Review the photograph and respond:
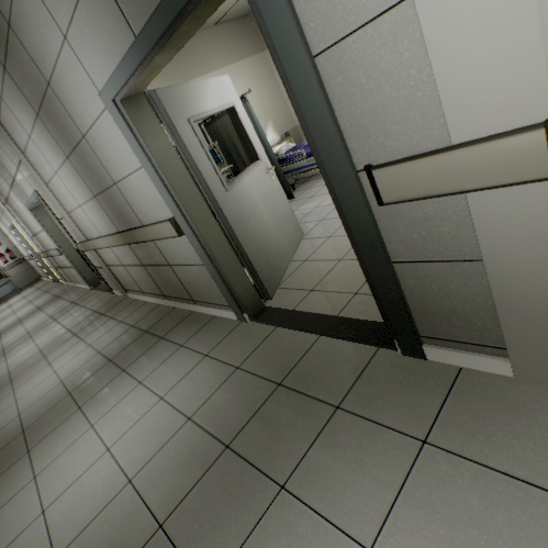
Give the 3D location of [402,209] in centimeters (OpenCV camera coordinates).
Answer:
(56, -28, 153)

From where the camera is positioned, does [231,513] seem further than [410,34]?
Yes

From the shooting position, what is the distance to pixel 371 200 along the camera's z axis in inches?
63.3

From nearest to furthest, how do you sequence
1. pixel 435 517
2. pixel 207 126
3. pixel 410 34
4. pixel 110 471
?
1. pixel 410 34
2. pixel 435 517
3. pixel 110 471
4. pixel 207 126

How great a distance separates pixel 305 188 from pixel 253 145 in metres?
3.10

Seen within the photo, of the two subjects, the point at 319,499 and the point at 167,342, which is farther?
the point at 167,342

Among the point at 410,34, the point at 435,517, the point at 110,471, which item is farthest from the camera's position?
the point at 110,471

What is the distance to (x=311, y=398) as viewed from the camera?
2134 millimetres

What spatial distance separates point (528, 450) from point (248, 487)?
1266mm

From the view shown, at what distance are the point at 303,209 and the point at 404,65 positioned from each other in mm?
4484

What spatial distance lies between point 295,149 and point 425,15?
19.9ft

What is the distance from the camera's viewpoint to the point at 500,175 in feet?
3.82

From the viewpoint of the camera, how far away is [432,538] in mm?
1291

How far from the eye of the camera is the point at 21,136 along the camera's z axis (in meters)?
4.57

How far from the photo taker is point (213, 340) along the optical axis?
3302mm

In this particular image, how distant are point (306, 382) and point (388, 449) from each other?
71cm

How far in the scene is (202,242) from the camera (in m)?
2.96

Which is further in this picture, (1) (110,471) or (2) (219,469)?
(1) (110,471)

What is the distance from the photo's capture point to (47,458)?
2896 millimetres

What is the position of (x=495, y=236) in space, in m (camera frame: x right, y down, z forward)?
(0.83, -0.14, 1.32)

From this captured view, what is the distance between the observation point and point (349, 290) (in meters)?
2.96

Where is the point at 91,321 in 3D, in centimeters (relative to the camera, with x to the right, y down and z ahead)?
(-301, 78, 579)

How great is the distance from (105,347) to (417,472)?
159 inches
